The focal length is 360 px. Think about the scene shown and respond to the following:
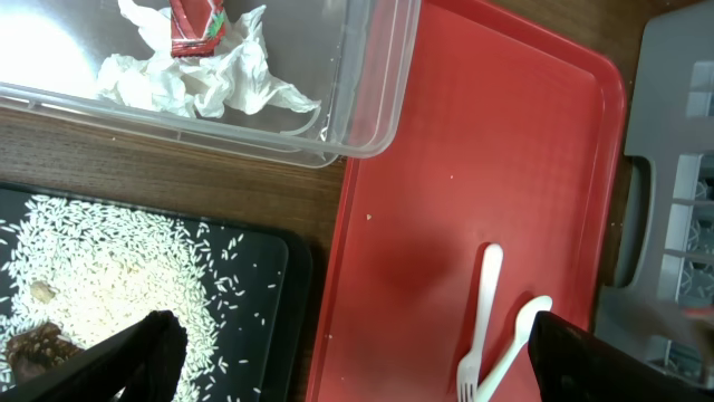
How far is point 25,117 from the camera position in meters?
0.223

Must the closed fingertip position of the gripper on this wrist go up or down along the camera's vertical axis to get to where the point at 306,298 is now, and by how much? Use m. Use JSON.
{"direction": "down", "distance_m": 0.043}

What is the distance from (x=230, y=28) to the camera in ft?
0.737

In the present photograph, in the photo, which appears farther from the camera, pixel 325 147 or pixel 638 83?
pixel 638 83

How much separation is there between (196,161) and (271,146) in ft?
0.176

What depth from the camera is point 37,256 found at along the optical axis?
0.738 ft

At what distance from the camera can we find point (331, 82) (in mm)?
286

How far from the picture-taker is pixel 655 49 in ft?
1.315

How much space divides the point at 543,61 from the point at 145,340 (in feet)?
1.330

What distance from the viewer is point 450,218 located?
0.333m

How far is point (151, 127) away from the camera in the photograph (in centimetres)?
24.7

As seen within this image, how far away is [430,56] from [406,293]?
209 millimetres

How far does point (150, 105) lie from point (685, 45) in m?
0.505

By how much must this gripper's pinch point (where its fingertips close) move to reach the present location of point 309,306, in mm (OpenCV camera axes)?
(-38, 50, 196)

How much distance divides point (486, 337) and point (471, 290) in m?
0.053

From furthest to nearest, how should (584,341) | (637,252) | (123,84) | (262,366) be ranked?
(637,252) > (262,366) > (123,84) > (584,341)

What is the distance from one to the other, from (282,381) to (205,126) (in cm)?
20.1

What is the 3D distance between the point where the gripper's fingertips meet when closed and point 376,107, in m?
0.143

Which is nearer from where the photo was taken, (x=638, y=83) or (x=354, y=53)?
(x=354, y=53)

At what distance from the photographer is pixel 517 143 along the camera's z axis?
1.168 ft

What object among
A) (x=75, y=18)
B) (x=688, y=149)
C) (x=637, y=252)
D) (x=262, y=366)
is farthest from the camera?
(x=637, y=252)

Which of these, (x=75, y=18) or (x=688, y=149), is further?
(x=688, y=149)

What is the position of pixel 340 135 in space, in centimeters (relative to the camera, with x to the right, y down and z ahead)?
(-1.4, -5.2, 28.5)

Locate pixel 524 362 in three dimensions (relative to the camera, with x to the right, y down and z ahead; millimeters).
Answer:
(174, 167, 376)

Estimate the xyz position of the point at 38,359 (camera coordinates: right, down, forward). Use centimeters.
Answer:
(-19.2, 9.4, 21.6)

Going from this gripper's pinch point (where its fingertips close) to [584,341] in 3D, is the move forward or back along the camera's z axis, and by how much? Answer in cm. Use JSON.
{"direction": "back", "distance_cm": 2.1}

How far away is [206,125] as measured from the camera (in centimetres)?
22.0
